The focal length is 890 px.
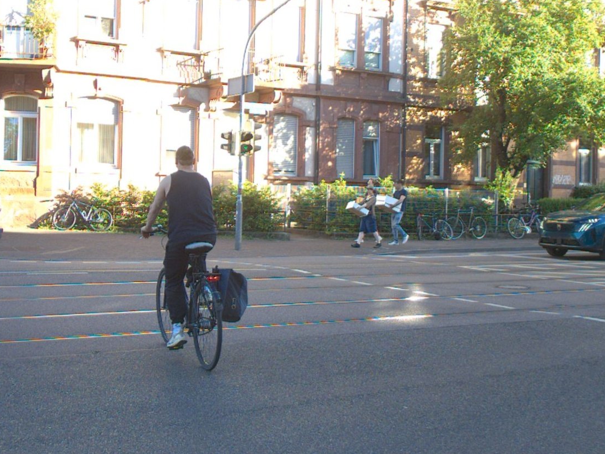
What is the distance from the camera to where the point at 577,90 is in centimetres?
2893

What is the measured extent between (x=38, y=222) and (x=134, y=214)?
279 cm

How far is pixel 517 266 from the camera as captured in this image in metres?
19.4

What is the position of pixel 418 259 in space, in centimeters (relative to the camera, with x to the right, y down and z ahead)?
(268, 71, 2113)

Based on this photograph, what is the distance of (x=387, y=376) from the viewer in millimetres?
7378

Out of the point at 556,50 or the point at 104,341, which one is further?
the point at 556,50

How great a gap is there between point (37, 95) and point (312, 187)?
10.2 metres

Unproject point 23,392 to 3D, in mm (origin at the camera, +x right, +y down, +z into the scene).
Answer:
(-1922, 1088, 6039)

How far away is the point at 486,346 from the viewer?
29.0 feet

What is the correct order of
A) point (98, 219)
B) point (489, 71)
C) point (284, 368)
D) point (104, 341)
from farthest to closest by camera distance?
point (489, 71) → point (98, 219) → point (104, 341) → point (284, 368)

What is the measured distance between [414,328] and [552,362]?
176 cm

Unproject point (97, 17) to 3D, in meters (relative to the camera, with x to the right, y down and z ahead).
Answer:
(-6.22, -6.06, 26.32)

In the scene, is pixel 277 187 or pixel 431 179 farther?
pixel 431 179

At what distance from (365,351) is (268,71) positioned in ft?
71.4

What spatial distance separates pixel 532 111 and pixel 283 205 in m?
8.61

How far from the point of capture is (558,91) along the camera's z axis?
94.1 ft

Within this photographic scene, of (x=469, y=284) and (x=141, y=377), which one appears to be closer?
(x=141, y=377)

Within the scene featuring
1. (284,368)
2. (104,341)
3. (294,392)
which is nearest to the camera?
(294,392)

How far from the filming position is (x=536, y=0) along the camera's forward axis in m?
32.3

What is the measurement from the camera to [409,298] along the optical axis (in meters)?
12.8

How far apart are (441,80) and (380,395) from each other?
1132 inches

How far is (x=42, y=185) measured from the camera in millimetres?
25548

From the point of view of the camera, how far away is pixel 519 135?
1194 inches
